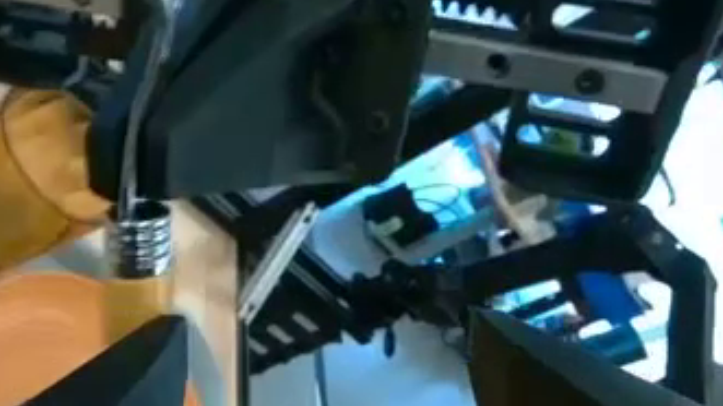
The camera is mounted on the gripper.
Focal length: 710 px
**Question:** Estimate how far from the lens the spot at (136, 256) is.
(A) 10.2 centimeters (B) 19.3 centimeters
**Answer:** (A)

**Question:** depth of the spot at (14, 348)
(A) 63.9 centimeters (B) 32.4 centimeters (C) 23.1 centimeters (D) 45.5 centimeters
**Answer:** (D)

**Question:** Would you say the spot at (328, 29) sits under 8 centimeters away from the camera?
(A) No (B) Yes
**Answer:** (A)

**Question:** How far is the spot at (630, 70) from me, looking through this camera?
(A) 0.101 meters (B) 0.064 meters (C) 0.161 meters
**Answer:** (C)

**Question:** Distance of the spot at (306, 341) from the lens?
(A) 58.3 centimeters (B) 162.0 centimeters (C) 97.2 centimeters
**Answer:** (C)

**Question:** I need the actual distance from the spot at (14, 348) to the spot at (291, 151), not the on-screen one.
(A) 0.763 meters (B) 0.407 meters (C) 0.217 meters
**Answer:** (B)

